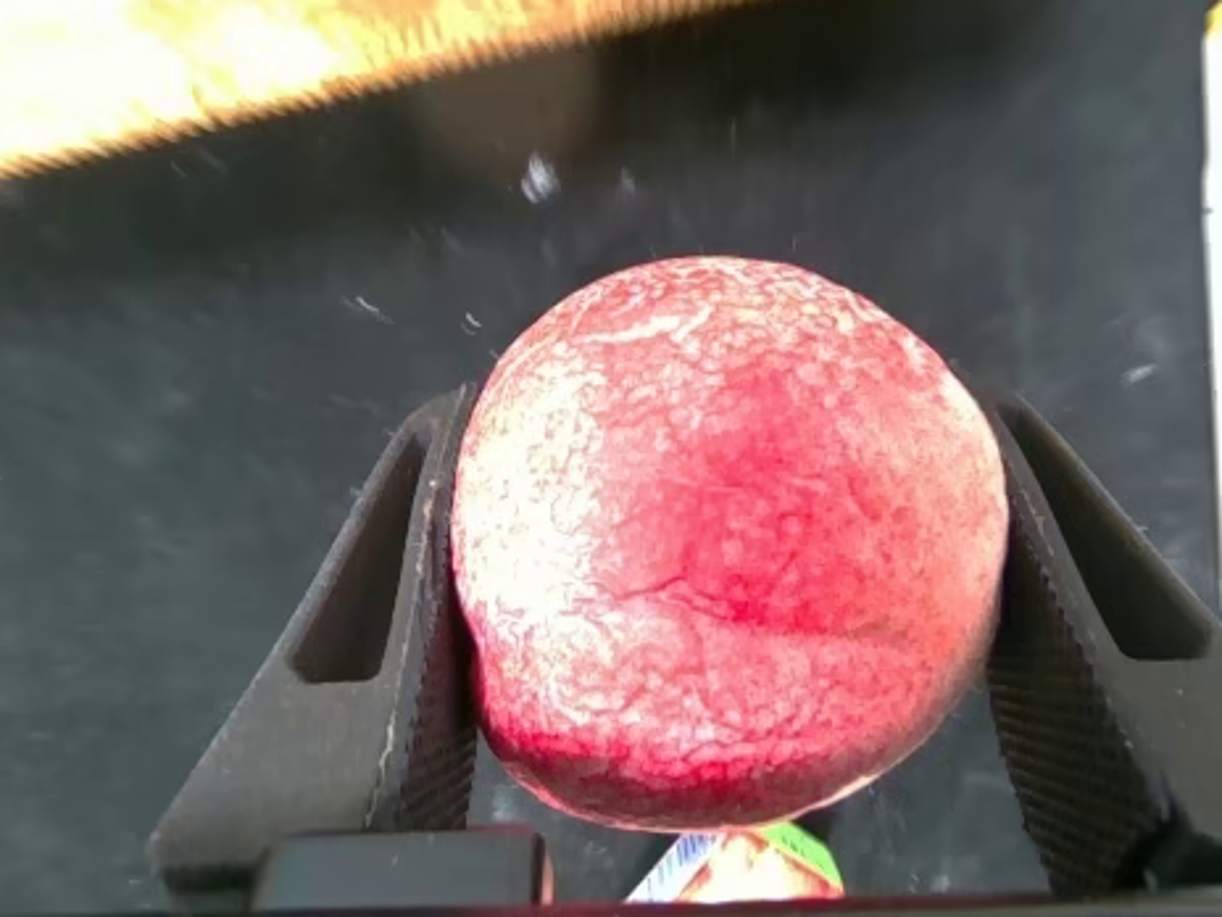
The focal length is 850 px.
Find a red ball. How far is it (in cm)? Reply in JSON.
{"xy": [728, 517], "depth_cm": 7.9}
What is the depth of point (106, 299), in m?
0.15
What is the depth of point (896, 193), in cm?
16.0
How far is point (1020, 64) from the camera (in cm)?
15.8
